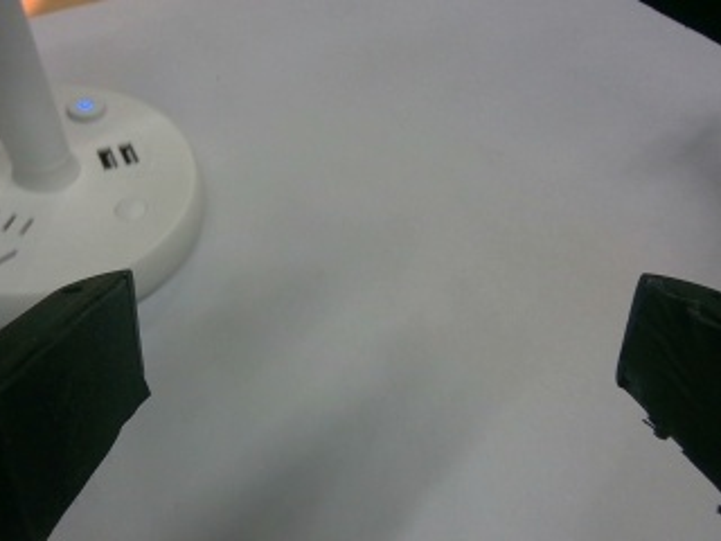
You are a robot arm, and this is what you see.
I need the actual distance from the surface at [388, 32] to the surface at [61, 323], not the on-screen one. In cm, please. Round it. 35 cm
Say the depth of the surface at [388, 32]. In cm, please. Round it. 36 cm
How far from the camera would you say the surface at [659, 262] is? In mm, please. 280 mm
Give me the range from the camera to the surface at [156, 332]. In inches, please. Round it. 7 in
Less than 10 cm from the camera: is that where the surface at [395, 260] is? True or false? false
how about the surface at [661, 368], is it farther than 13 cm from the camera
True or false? false
